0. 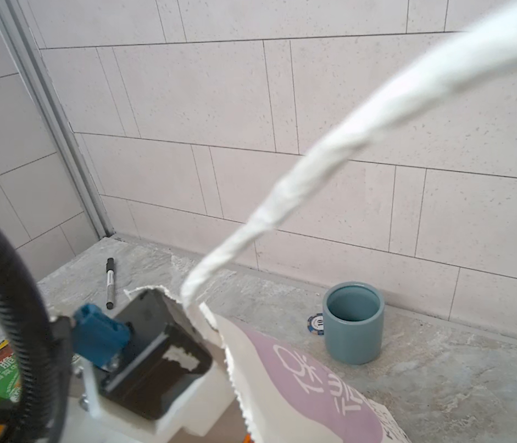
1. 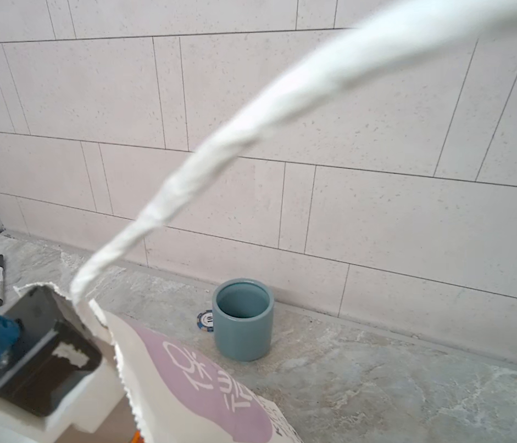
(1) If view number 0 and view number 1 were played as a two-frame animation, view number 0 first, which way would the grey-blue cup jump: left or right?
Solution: Left
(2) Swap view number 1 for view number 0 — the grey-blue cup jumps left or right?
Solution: Right
